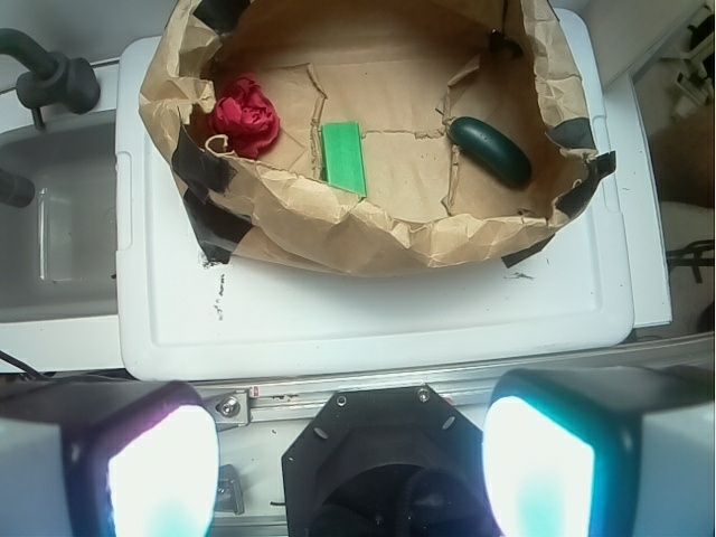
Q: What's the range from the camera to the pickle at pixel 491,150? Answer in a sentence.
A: The distance from the camera to the pickle at pixel 491,150 is 27.7 centimetres.
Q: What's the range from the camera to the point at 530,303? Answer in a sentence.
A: The distance from the camera to the point at 530,303 is 29.1 centimetres.
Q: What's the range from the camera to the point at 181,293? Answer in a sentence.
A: The distance from the camera to the point at 181,293 is 29.5 centimetres.
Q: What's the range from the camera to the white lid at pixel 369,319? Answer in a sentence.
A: The distance from the camera to the white lid at pixel 369,319 is 29.2 centimetres.
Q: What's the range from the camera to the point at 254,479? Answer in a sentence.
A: The distance from the camera to the point at 254,479 is 28.3 centimetres.
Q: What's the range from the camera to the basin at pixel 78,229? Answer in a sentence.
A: The distance from the camera to the basin at pixel 78,229 is 30.7 centimetres.
